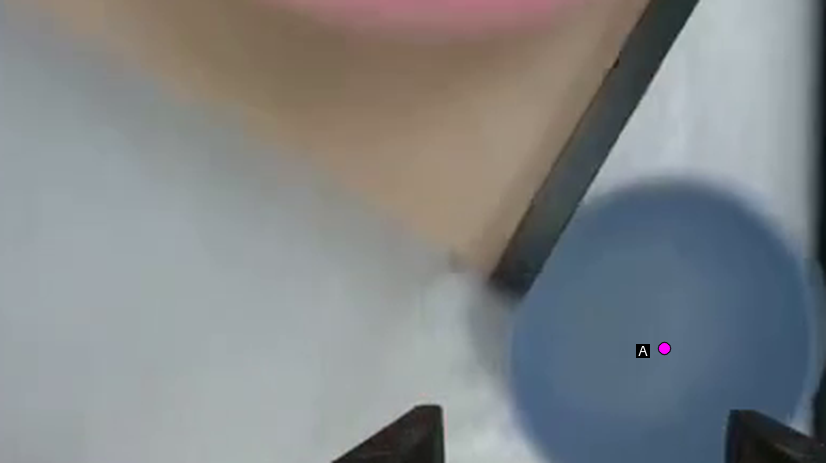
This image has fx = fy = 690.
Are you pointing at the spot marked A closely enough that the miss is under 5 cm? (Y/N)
N.
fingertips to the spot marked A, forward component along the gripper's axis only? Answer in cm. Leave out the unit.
27.0
